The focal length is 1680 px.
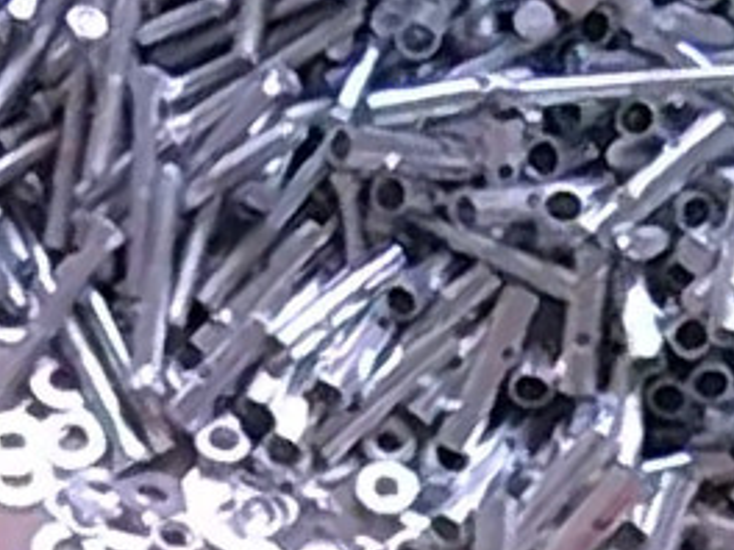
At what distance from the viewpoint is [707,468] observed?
1.338ft

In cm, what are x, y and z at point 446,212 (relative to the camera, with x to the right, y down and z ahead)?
(2.0, -1.6, 42.5)

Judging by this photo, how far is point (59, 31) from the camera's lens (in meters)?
0.427

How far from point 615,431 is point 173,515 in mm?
108

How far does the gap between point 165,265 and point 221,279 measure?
15 millimetres

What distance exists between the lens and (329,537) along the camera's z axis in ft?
1.322

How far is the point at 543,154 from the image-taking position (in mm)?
416

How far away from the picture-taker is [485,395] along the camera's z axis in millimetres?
415

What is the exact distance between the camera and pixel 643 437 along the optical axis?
16.28 inches

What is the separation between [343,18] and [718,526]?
154 millimetres

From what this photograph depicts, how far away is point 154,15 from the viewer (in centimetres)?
43.0

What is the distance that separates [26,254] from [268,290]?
0.215 ft

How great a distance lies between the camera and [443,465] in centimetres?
41.2

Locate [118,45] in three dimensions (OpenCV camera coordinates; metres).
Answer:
(-0.064, -0.059, 0.427)

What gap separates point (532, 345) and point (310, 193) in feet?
0.223

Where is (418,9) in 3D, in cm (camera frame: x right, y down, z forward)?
(1.3, -6.6, 42.2)

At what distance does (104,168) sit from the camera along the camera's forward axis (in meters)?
0.414

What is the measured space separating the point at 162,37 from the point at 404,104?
6.7 centimetres
